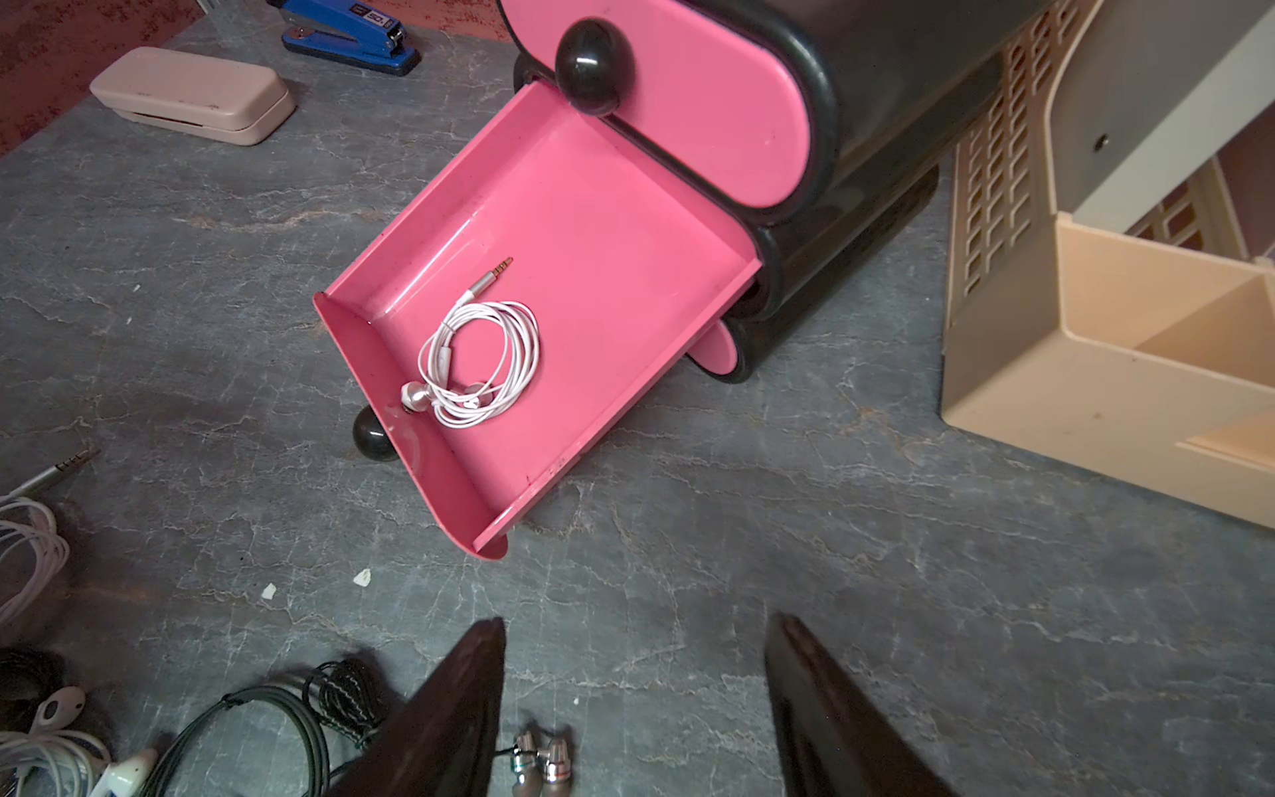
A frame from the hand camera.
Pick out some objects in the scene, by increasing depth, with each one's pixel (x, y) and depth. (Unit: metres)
- white wired earphones: [518, 363], 0.238 m
- pink drawer organizer: [621, 264], 0.244 m
- beige plastic case: [224, 100], 0.384 m

